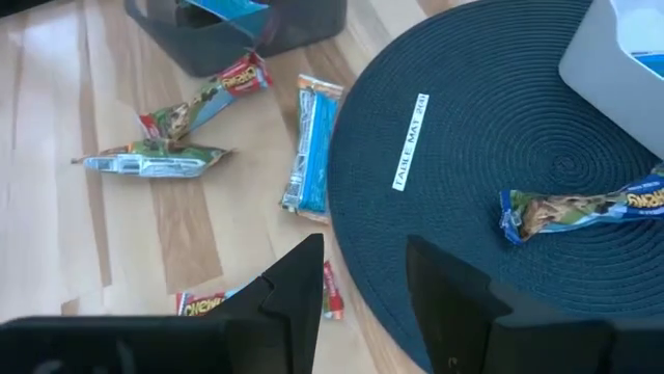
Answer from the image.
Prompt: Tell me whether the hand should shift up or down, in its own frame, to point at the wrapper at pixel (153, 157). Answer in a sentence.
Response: It's down in the gripper's frame.

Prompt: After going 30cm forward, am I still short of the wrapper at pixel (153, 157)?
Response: no

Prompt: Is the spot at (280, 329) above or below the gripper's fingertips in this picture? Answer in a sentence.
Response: The spot at (280, 329) appears below the gripper's fingertips in the picture.

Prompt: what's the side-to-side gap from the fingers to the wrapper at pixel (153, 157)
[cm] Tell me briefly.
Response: Looks like 16.9cm left.

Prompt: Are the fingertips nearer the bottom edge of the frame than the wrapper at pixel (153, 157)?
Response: Yes.

